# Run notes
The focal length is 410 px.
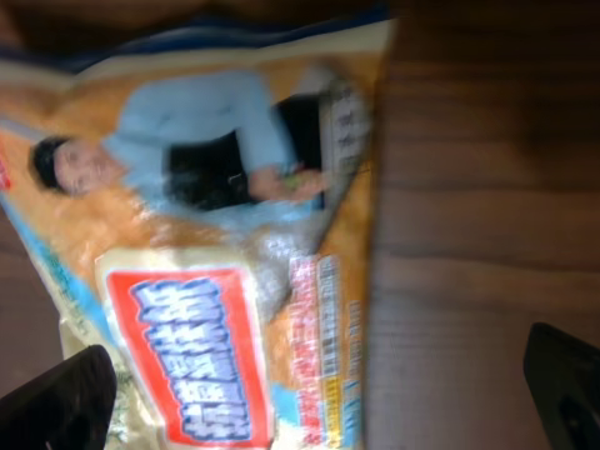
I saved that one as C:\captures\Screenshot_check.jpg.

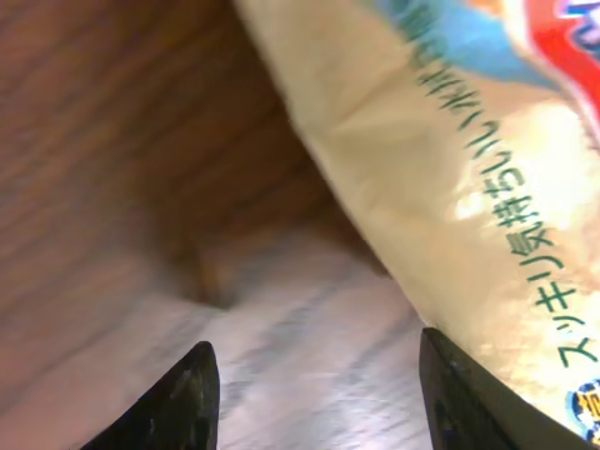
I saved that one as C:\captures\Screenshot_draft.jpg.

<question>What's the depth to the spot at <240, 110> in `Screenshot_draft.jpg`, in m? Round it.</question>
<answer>0.10 m.</answer>
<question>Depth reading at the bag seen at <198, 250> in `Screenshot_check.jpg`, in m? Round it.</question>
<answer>0.12 m.</answer>
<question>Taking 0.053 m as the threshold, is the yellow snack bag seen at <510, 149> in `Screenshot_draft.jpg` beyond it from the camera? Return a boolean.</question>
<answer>True</answer>
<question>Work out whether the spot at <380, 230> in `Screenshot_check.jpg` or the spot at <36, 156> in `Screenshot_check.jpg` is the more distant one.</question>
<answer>The spot at <380, 230> in `Screenshot_check.jpg`.</answer>
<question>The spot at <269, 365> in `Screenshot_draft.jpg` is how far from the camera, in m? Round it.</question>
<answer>0.12 m.</answer>
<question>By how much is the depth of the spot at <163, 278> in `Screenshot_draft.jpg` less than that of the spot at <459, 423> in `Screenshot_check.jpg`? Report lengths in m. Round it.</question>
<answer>0.06 m.</answer>
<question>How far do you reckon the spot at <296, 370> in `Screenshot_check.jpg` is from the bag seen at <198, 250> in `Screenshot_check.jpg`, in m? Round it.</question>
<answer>0.05 m.</answer>
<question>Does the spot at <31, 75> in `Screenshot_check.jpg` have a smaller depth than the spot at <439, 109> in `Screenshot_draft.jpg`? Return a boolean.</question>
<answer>False</answer>
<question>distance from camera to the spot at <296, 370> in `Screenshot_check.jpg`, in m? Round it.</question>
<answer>0.13 m.</answer>
